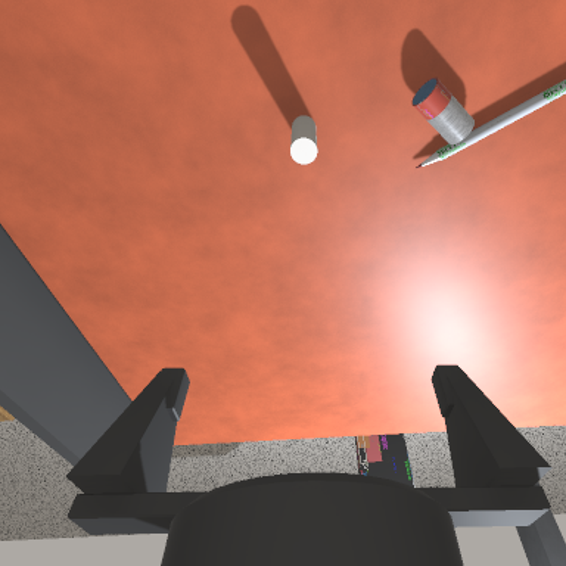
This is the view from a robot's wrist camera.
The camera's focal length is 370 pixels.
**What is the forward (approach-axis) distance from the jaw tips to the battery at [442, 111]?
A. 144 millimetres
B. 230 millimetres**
B

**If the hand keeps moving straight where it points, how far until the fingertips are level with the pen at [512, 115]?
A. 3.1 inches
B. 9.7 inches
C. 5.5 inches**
B

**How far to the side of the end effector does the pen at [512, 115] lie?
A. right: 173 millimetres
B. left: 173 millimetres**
A

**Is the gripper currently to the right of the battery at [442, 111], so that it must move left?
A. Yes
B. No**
B

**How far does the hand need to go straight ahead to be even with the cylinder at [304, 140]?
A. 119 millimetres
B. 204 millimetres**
B

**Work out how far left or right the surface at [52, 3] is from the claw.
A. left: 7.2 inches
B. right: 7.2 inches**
A

